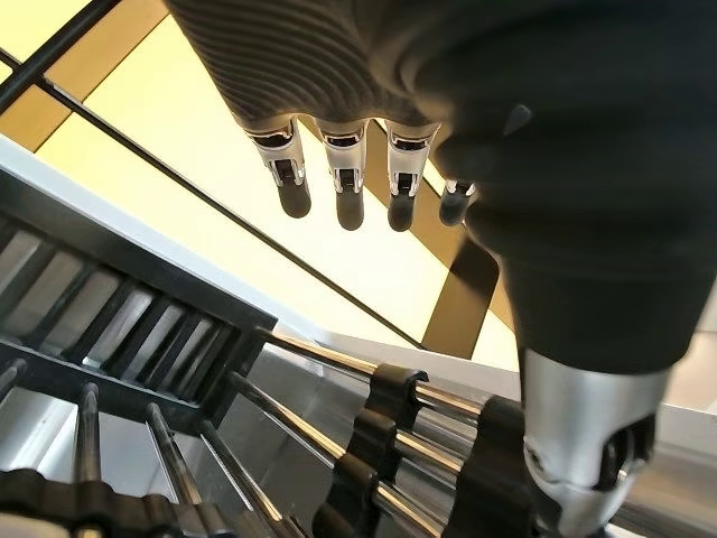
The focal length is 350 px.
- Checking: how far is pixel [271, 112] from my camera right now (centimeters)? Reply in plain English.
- Relative to the camera, pixel [271, 112] sits at a depth of 8.9 cm.
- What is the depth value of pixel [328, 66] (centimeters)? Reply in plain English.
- In camera coordinates, pixel [328, 66] has a depth of 7.0 cm.
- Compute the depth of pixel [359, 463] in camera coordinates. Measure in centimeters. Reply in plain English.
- In this image, the depth of pixel [359, 463] is roughly 18.5 cm.
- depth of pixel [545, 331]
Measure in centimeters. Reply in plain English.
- Pixel [545, 331] sits 6.5 cm from the camera.
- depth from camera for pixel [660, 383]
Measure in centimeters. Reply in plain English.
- In camera coordinates, pixel [660, 383] has a depth of 6.2 cm.
